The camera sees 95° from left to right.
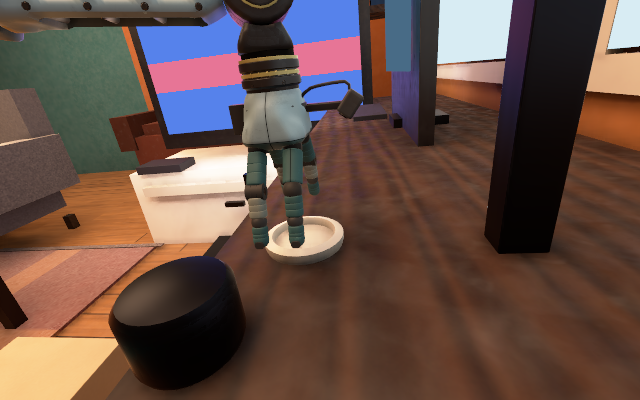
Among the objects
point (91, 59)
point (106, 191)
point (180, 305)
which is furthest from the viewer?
point (91, 59)

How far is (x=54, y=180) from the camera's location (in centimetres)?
223.1

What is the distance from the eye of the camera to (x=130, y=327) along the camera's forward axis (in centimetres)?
19.2

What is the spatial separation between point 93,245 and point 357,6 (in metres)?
2.350

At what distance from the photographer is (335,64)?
169.7 centimetres

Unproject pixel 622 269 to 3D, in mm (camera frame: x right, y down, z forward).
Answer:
(279, 64, 272)

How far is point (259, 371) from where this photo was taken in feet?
0.709

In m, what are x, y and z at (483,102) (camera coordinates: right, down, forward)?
(0.695, -0.415, 1.254)

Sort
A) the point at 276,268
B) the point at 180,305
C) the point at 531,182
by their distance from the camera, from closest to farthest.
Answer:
1. the point at 180,305
2. the point at 531,182
3. the point at 276,268

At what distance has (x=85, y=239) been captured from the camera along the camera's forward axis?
2.302 metres

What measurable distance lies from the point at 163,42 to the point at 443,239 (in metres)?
2.032

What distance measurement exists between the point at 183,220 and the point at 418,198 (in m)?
1.871

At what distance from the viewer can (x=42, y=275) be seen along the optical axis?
1.834m

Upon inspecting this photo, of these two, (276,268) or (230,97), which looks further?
(230,97)

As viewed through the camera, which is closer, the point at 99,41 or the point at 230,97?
the point at 230,97

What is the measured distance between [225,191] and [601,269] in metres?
1.752

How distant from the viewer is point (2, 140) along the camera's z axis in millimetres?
2194

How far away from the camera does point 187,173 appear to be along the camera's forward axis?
72.59 inches

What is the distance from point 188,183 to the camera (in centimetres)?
186.0

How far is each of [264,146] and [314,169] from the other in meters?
0.110

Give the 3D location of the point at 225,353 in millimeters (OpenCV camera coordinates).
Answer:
(-71, 115, 221)

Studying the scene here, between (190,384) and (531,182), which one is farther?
(531,182)

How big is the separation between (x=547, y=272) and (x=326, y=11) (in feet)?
5.651
